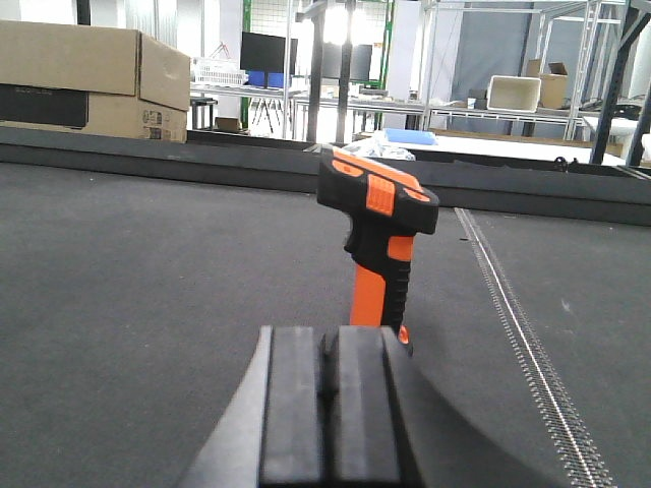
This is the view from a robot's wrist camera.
The surface at (127, 463) or the surface at (51, 124), which one's closer?
the surface at (127, 463)
How far does the camera sit from the surface at (188, 347) (centimeters)?
about 44.7 cm
From this vantage point, how far off is the surface at (75, 98) (centimeters)?
about 106.4 cm
nearer the camera? the surface at (44, 333) or the surface at (476, 272)
the surface at (44, 333)
Camera-to-surface at (194, 209) range (centimeters)?
about 85.7 cm
